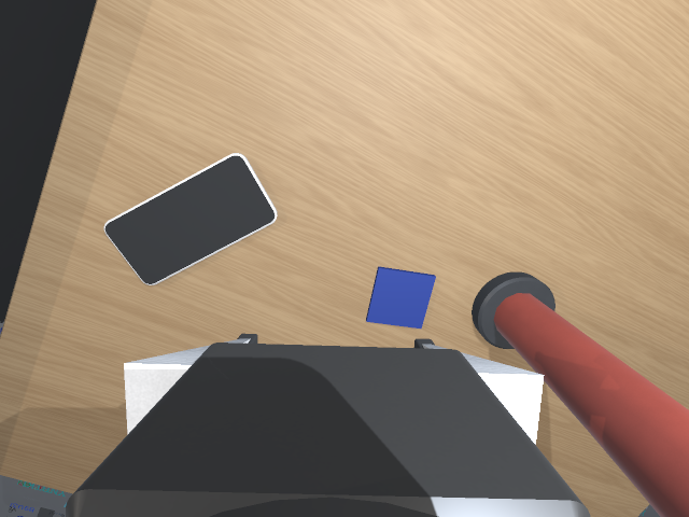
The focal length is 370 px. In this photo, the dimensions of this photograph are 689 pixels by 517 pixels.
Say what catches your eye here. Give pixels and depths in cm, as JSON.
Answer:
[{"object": "phone", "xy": [192, 220], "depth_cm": 36.2}, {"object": "tile", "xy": [399, 297], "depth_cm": 41.2}]

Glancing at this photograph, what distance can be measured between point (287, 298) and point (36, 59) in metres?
0.45

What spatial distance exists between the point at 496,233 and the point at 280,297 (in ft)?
0.80

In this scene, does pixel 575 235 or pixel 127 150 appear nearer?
pixel 127 150

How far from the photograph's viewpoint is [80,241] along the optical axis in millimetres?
367

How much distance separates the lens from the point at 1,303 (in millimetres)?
632

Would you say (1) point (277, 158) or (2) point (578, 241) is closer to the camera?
(1) point (277, 158)

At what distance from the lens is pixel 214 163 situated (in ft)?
1.14

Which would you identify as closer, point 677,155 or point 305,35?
point 305,35

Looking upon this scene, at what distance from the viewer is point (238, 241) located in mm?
381

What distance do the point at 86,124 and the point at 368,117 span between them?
256 mm

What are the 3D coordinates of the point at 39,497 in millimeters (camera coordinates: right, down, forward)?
(-1121, 876, 1367)

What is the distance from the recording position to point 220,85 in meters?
0.33

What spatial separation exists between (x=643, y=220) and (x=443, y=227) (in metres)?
0.23

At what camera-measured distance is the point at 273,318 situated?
41.2 cm

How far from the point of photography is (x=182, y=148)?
34.8 cm

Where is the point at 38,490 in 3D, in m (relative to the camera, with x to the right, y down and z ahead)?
(-1.117, 0.846, 1.357)

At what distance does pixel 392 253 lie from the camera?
40.0 cm
